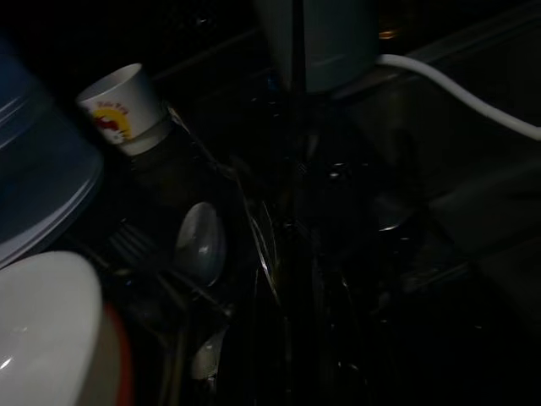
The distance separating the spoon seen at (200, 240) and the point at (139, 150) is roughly 23 centimetres.
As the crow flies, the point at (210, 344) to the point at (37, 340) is 9 centimetres.
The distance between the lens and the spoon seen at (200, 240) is 23 centimetres.
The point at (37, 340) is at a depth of 18 centimetres.
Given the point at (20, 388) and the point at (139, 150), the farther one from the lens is the point at (139, 150).
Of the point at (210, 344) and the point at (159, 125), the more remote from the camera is the point at (159, 125).
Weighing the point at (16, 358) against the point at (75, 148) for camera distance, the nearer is the point at (16, 358).
